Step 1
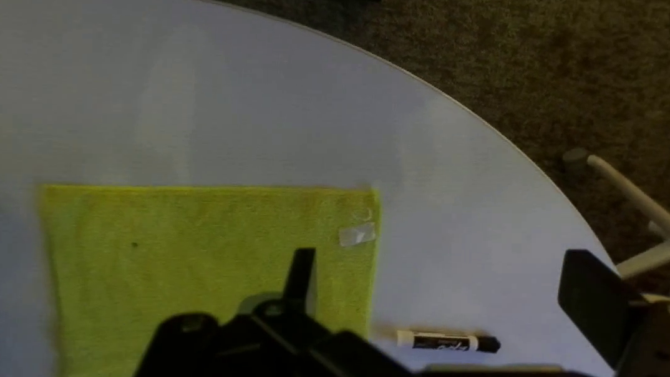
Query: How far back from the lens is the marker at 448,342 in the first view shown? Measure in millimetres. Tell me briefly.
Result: 493 mm from the camera.
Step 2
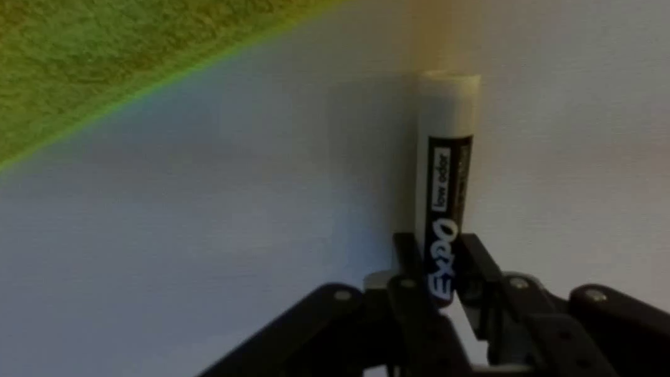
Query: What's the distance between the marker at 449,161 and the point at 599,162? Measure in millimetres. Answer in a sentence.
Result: I get 70 mm.
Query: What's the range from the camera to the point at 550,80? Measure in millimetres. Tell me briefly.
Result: 157 mm or so.
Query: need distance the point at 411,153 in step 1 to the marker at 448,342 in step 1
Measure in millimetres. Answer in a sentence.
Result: The distance is about 215 mm.
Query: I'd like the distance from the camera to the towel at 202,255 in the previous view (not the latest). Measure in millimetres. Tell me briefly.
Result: 456 mm.
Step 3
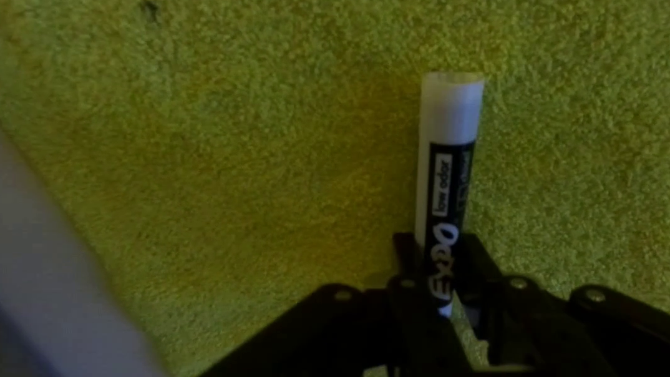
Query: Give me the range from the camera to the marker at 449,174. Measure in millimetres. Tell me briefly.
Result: Looks like 140 mm.
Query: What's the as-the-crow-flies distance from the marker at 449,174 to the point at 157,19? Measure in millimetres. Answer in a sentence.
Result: It's about 103 mm.
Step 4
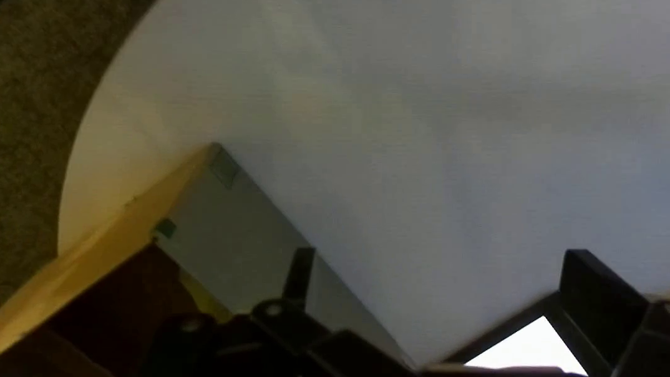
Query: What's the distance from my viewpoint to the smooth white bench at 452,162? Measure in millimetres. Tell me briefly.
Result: Somewhere near 659 mm.
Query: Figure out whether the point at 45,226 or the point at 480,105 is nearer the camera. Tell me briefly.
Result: Should be the point at 480,105.
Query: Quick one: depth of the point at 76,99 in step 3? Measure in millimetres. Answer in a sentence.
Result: Its depth is about 164 mm.
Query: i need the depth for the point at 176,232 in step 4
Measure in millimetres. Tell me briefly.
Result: Around 449 mm.
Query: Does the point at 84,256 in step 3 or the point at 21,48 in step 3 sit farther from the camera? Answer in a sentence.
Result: The point at 84,256 in step 3 is the farther one.
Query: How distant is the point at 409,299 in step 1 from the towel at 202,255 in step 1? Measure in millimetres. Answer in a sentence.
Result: It's about 220 mm.
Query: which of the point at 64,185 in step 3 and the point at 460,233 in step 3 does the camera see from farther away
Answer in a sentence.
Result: The point at 64,185 in step 3 is deeper.
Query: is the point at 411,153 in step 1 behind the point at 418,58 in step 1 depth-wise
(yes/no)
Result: No
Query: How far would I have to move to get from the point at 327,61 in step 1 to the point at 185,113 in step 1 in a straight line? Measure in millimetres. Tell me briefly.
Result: ~136 mm
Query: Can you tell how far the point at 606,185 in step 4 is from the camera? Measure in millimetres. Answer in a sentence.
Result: I'd say 679 mm.
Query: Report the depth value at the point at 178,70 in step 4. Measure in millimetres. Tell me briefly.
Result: Roughly 608 mm.
